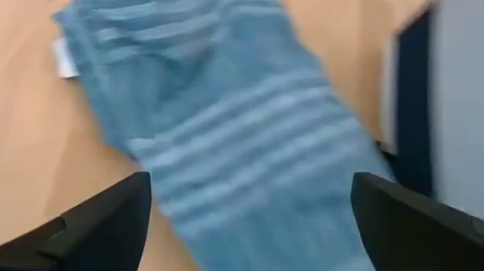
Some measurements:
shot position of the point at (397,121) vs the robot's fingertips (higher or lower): Higher.
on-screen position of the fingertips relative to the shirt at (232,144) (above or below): Below.
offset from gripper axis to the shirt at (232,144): Left by 0.1 centimeters, then down by 5.3 centimeters.
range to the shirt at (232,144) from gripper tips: 17.6 centimeters.
